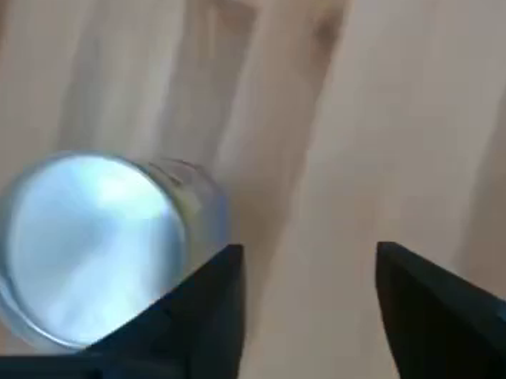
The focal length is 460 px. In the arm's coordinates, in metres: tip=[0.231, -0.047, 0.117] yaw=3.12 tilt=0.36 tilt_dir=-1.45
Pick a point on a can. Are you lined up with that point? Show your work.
Can: at (109, 222)
Going straight down, the gripper lands at: (302, 223)
Error right in the image ≈ -0.059 m
Error up in the image ≈ 0.008 m
Image right, in the arm's axes = (cos(yaw), sin(yaw)) = (cos(3.12), sin(3.12)) = (-1.000, 0.022)
Image up, in the arm's axes = (-sin(yaw), cos(yaw)) = (-0.022, -1.000)
Move = error right · image right + error up · image up = -0.059 · (-1.000, 0.022) + 0.008 · (-0.022, -1.000) = (0.059, -0.009) m
New position = tip + move = (0.231, -0.047) + (0.059, -0.009) = (0.290, -0.056) m
Length of the move = √(0.059² + (-0.009)²) = 0.060 m
Lined up (within 0.02 m)? 0.060 ≥ 0.02, so no
